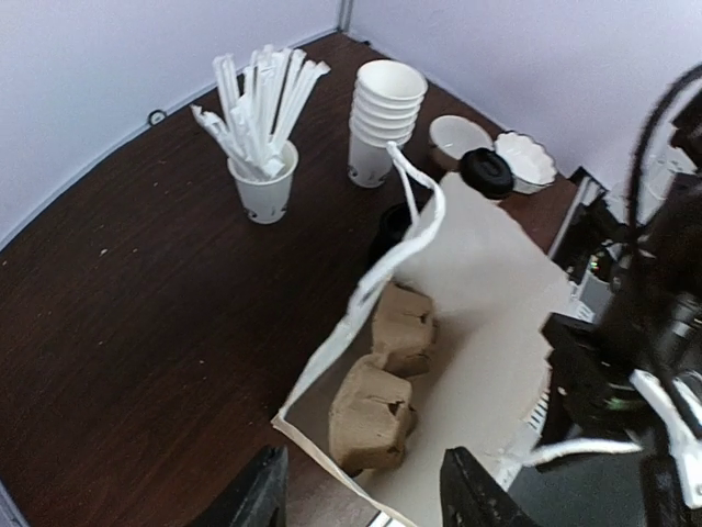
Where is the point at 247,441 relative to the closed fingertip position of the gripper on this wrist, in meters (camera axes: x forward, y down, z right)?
(0.304, 0.147, -0.136)

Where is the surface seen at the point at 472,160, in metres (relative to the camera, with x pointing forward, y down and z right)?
(0.484, -0.159, 0.157)

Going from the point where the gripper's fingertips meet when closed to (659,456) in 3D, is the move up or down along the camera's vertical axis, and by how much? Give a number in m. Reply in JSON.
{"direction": "down", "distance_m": 0.033}

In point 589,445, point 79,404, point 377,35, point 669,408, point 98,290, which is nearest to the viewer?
point 669,408

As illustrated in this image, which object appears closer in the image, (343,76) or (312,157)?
(312,157)

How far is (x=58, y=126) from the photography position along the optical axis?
43.5 centimetres

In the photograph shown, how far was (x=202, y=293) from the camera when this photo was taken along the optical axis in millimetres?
467

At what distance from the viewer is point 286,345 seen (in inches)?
17.99

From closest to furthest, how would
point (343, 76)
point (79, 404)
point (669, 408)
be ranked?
1. point (669, 408)
2. point (79, 404)
3. point (343, 76)

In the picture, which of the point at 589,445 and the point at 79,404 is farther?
the point at 79,404

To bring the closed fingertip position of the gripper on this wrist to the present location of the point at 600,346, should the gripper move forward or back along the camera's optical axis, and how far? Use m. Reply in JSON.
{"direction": "forward", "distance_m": 0.081}

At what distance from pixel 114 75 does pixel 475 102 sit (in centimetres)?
77.7

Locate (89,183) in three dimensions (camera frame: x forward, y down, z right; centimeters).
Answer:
(50.8, -15.7, -46.9)

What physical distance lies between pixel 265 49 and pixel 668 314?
442mm

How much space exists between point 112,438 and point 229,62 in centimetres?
48.0

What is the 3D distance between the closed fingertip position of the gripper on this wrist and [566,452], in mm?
165

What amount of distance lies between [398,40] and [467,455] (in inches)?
37.96

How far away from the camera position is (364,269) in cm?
52.2

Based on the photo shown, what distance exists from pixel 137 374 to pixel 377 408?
1.054 feet

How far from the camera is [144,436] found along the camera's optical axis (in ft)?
1.22

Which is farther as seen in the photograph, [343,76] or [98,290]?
[343,76]

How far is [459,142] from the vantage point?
0.62 m

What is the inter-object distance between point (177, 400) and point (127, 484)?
13.3 cm

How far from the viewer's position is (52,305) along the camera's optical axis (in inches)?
16.24

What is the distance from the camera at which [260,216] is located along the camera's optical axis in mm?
509

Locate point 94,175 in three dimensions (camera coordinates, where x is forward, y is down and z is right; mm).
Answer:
(517, -175, -466)

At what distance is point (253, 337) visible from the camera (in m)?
0.45
